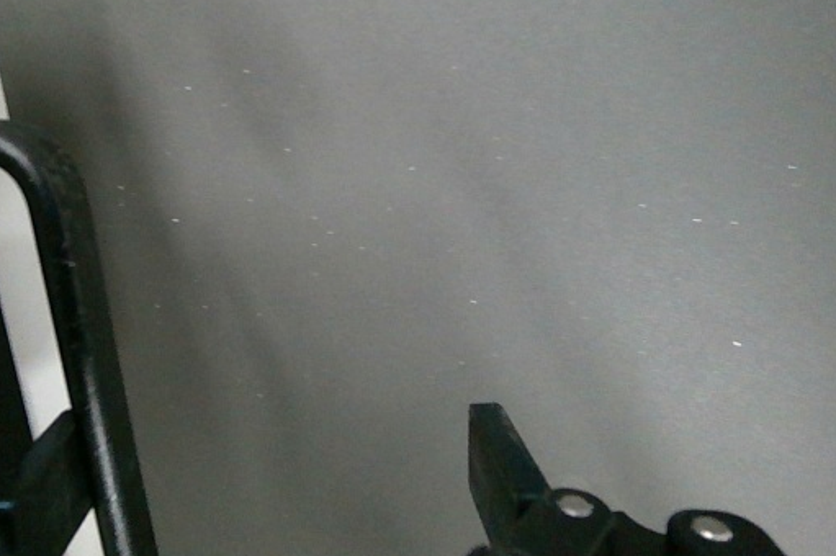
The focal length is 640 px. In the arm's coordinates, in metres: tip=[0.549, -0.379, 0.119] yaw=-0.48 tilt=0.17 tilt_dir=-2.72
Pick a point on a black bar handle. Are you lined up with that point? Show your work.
Black bar handle: pixel (77, 301)
Going straight down, the gripper lands at: (334, 281)
Error right in the image ≈ -0.037 m
Error up in the image ≈ 0.051 m (measured parallel to the ground, though from here the point appears below the landing spot)
Image right, in the arm's axes = (cos(yaw), sin(yaw)) = (cos(-0.48), sin(-0.48)) = (0.887, -0.462)
Image up, in the arm's axes = (-sin(yaw), cos(yaw)) = (0.462, 0.887)
Move = error right × image right + error up × image up = -0.037 × (0.887, -0.462) + 0.051 × (0.462, 0.887) = (-0.009, 0.062) m
Goal = tip + move = (0.549, -0.379) + (-0.009, 0.062) = (0.540, -0.317) m
Length of the move = √((-0.009)² + 0.062²) = 0.063 m
Lined up (within 0.02 m)? 0.063 ≥ 0.02, so no
